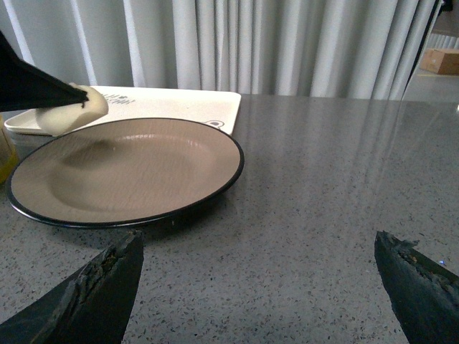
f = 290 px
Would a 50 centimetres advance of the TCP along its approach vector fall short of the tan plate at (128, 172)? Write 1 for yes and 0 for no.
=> 0
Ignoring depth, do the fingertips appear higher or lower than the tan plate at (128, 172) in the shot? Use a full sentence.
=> In the shot, the fingertips appear lower than the tan plate at (128, 172).
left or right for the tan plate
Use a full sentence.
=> In the photo, the tan plate is found to the left of the gripper.
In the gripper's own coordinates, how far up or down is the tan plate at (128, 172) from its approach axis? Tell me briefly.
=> Go 9.0 centimetres down.
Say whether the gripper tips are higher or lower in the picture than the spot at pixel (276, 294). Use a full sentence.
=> The gripper tips are higher in the picture.
